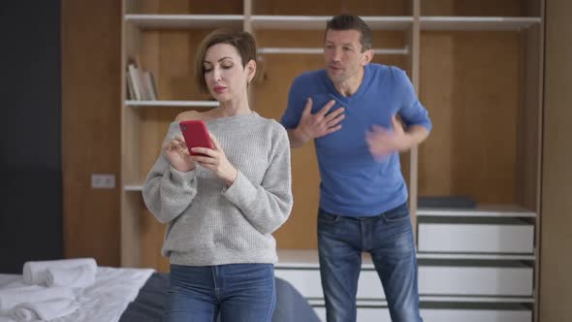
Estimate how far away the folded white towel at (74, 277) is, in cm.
235.4
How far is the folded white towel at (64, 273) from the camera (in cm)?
235.5
